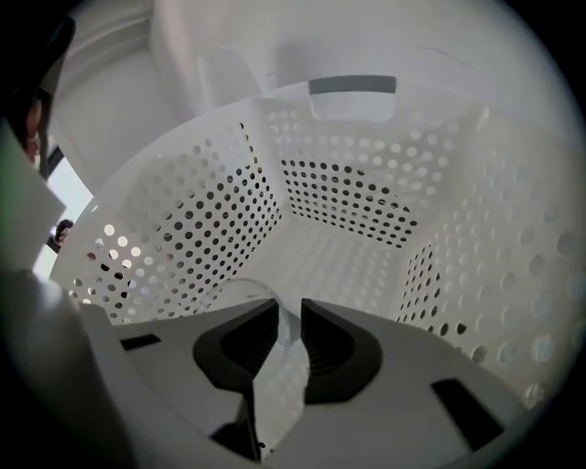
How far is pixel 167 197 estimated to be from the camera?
0.356 ft

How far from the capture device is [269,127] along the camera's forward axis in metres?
0.155

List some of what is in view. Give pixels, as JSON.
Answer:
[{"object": "clear cup", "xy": [229, 285]}, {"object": "white perforated basket", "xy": [349, 188]}]

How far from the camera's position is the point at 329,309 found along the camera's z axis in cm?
8.1

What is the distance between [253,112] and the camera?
137mm

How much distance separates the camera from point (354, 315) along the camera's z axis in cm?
7.0

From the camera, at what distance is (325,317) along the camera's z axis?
7.3 centimetres
